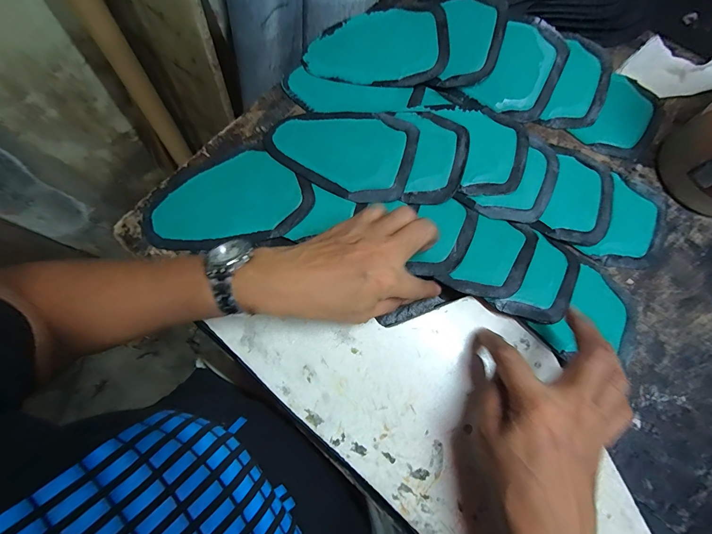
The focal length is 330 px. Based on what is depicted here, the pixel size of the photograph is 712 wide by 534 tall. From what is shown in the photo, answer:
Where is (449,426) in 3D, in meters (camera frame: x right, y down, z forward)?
(0.077, 0.130, 0.271)

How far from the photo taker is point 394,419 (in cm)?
27.2

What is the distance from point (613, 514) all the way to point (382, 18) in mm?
534

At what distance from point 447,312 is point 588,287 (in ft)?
0.443

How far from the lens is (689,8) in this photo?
0.410m

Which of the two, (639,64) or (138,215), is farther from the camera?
(639,64)

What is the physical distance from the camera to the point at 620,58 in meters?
0.401

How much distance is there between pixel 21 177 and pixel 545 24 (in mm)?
999

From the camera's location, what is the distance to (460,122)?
35.4cm

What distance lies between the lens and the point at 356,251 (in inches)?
9.75

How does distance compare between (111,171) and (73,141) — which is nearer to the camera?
(73,141)

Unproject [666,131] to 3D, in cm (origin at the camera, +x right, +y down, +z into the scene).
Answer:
(34.7, -15.1, 37.0)

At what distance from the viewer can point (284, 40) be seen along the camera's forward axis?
1.539ft

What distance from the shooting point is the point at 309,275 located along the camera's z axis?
23.9 centimetres

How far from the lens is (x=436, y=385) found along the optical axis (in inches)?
10.97

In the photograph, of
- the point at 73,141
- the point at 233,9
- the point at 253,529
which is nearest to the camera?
the point at 253,529

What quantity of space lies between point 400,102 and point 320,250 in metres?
0.227

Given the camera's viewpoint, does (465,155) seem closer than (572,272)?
No

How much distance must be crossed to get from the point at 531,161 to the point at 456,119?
90 mm

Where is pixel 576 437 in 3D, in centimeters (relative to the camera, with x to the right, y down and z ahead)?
(13.5, 10.4, 20.3)

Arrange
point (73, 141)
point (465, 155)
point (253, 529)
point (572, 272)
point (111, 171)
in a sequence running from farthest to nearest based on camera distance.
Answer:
point (111, 171)
point (73, 141)
point (465, 155)
point (572, 272)
point (253, 529)

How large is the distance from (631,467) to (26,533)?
15.80 inches

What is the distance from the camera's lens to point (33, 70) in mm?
604
